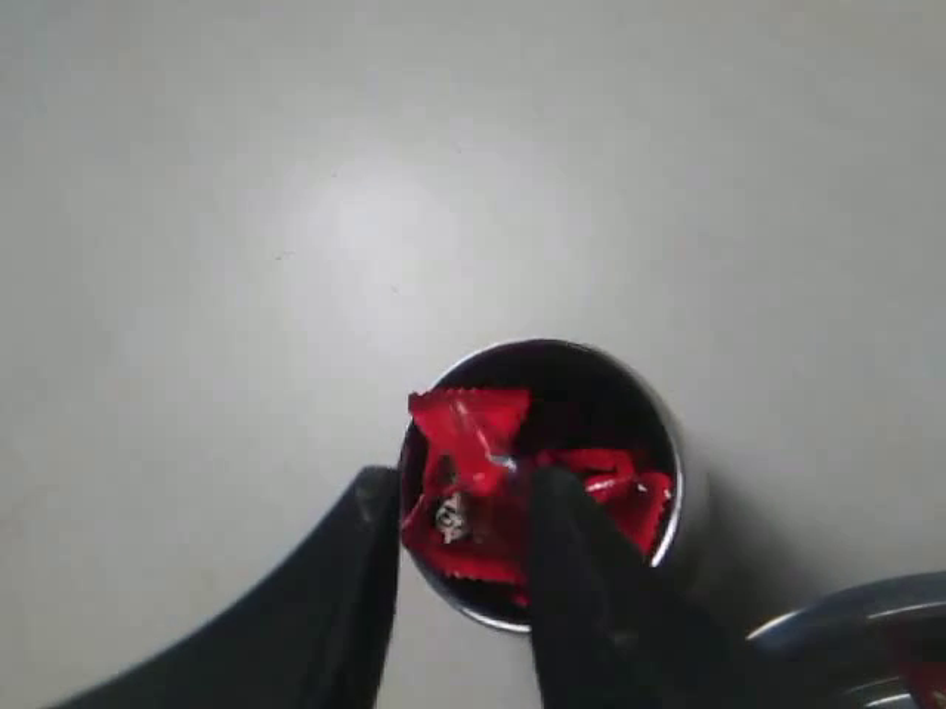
<question>Should the jaws be shifted right to match up with the cup @ (658, 429)?</question>
<answer>Yes</answer>
<question>How far ahead of the fingertips, along the approach axis, is the cup @ (658, 429)? Reply in plain English.</question>
<answer>Around 4.1 cm to go.</answer>
